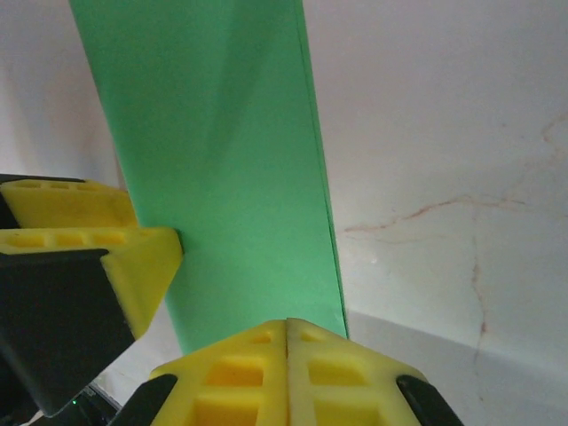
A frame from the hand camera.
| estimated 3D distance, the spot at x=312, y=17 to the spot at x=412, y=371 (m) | 0.086 |
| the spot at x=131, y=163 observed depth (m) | 0.158 |
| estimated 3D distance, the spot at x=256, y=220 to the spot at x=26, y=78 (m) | 0.196 |
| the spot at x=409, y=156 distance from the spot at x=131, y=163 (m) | 0.123 |
